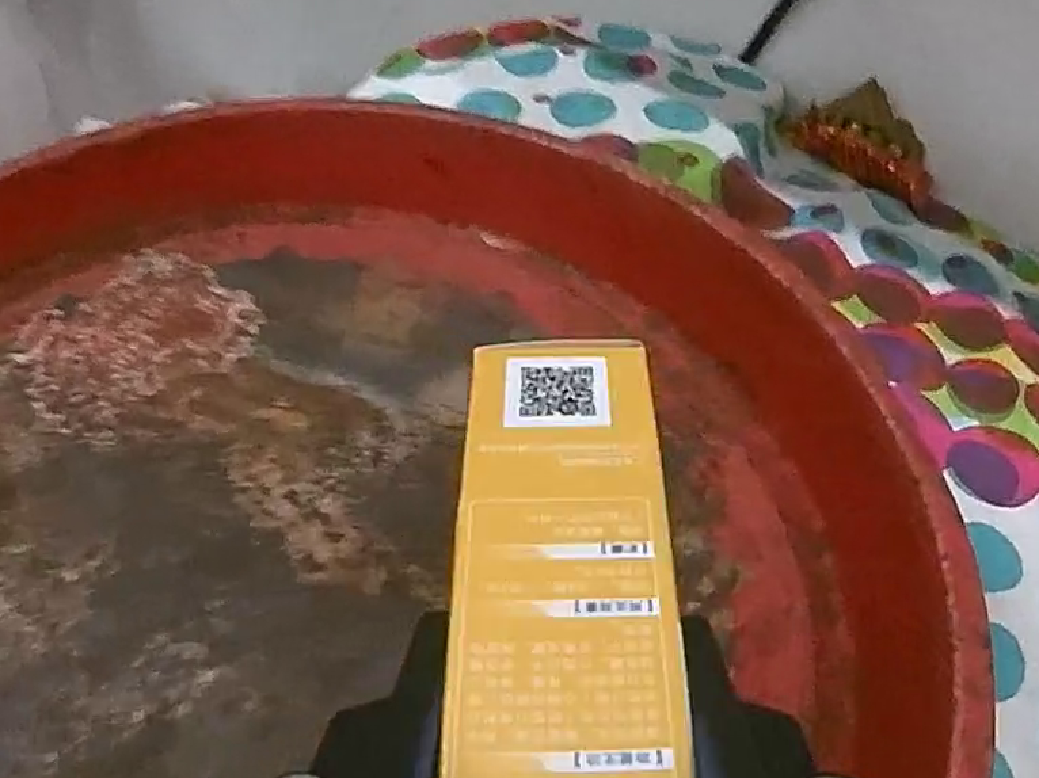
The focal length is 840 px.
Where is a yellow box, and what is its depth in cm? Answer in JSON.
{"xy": [563, 723], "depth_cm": 9.2}
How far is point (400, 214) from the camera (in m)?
0.276
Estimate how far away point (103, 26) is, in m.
0.699
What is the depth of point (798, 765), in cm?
8.4
